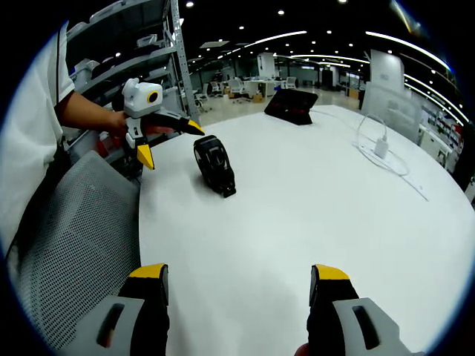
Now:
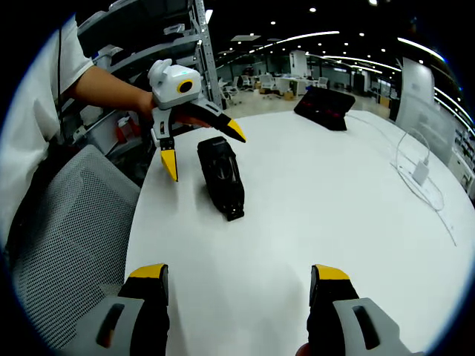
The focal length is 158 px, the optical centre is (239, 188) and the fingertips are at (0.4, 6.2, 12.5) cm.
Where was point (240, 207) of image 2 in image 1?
[233, 186]
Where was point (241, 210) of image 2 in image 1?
[233, 188]
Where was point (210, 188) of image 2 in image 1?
[206, 175]
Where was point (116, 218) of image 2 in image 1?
[121, 216]
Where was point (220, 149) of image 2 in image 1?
[214, 143]
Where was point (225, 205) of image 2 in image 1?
[221, 185]
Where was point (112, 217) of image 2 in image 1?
[117, 215]
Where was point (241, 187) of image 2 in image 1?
[231, 171]
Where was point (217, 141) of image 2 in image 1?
[208, 136]
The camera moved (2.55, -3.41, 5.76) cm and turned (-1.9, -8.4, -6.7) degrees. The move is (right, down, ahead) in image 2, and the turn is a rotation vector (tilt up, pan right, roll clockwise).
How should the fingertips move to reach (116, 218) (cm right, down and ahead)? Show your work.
In image 1: (121, 216)
Lens distortion: too large to triangulate
Estimated depth ≈ 22.0 cm
Right of the camera ≈ -22.6 cm
Down from the camera ≈ 5.4 cm
Offset = (right, down, depth) - fingertips = (-22.6, 5.4, 22.0) - (0.4, 6.2, 12.5) = (-23.0, -0.8, 9.5) cm
Between the fingers? no
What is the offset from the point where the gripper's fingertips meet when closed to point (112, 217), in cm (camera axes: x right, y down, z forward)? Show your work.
In image 1: (117, 215)
Lens distortion: too large to triangulate
Estimated depth ≈ 21.1 cm
Right of the camera ≈ -22.8 cm
Down from the camera ≈ 5.2 cm
Offset = (right, down, depth) - fingertips = (-22.8, 5.2, 21.1) - (0.4, 6.2, 12.5) = (-23.2, -1.0, 8.6) cm
Between the fingers? no
